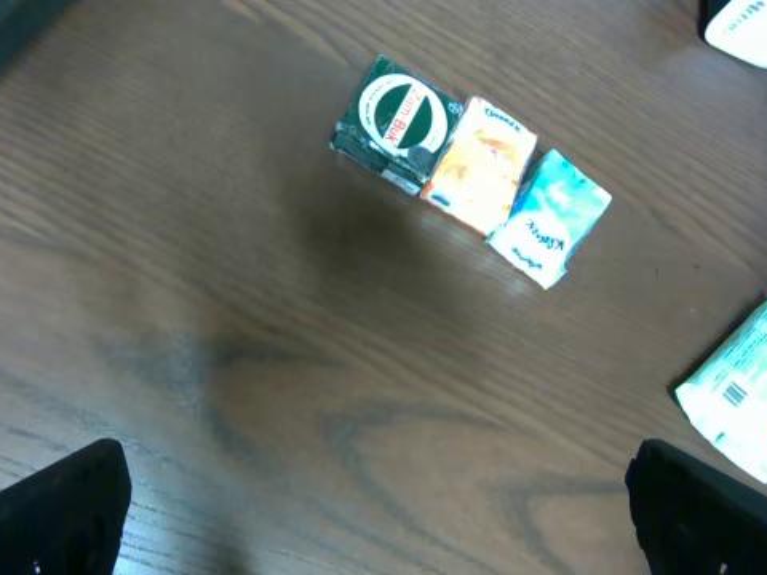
If the hand keeps moving straight where it points, how far until the fingertips are level with the green packet at [397, 122]? Reply in plain English.
About 9.8 inches.
If the hand keeps moving straight where it points, how far until the fingertips are level with the small barcode at [734, 393]? Reply in plain English.
About 8.3 inches.
Give me the side offset to the green packet at [397, 122], measured from the fingertips. Reply in plain English.
Approximately 0.5 inches to the right.
